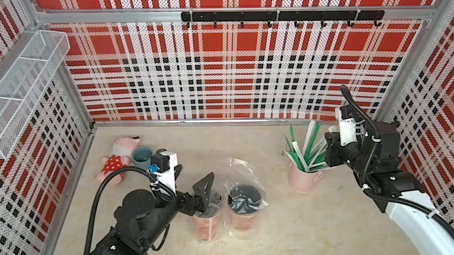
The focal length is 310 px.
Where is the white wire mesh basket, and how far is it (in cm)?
(12, 95), 77.5 cm
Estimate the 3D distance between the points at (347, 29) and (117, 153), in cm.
86.3
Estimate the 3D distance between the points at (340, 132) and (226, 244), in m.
0.462
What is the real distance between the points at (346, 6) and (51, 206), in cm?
113.0
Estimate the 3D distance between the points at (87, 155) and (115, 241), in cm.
67.4
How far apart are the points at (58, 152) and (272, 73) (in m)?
0.813
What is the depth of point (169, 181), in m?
0.616
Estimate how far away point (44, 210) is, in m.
0.975
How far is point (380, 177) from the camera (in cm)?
58.0
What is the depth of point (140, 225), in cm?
54.0
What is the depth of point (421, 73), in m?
1.016
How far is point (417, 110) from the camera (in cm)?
103.7
